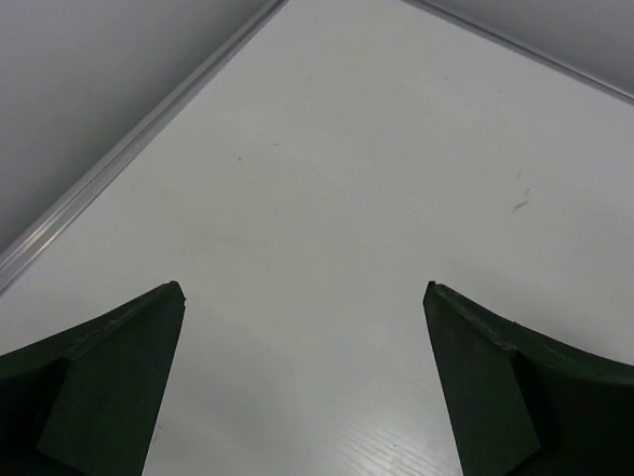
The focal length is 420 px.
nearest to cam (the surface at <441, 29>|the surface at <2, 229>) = The surface at <2, 229>.
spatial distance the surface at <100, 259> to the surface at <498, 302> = 34.8 cm.
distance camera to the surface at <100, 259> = 36.0 cm.
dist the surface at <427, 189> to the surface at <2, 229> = 44.2 cm.
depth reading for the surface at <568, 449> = 6.5 cm.
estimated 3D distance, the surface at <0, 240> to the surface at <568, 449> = 53.4 cm.
